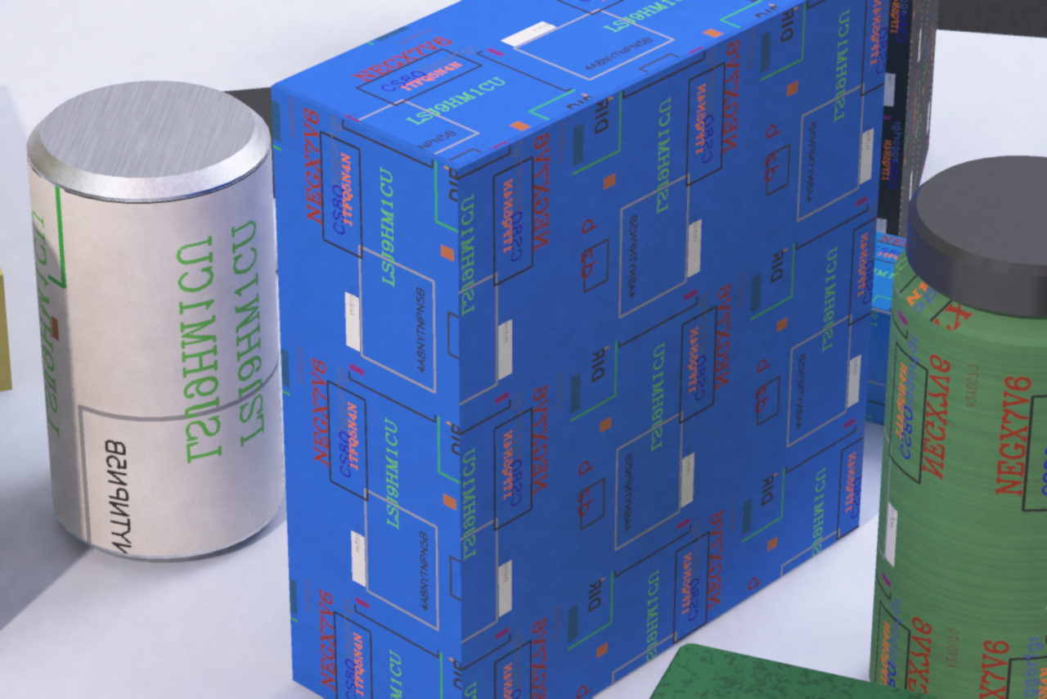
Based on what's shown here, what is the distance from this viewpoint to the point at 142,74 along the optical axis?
130.0 centimetres

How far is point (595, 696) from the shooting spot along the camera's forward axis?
3.217 feet

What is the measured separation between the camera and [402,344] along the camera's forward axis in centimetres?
89.7

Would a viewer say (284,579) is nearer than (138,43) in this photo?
Yes

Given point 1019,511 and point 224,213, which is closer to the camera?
point 1019,511

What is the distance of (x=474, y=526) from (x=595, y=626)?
0.228 ft

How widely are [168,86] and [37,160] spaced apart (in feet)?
0.166

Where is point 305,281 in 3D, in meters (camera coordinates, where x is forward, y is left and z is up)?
(0.915, 0.054, 0.017)

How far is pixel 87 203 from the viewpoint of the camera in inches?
38.40

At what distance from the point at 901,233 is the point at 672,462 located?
233 mm

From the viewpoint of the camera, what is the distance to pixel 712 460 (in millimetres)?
981

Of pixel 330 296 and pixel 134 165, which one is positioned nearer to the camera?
pixel 330 296

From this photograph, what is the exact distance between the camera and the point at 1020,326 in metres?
0.888

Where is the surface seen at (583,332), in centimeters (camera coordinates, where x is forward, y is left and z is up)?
(91.8, -1.5, 0.4)

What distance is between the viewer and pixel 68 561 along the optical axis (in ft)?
3.396

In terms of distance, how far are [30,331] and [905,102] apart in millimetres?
281

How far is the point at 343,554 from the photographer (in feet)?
3.108

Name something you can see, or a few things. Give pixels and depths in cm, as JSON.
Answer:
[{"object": "can", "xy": [158, 318], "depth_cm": 99.0}]
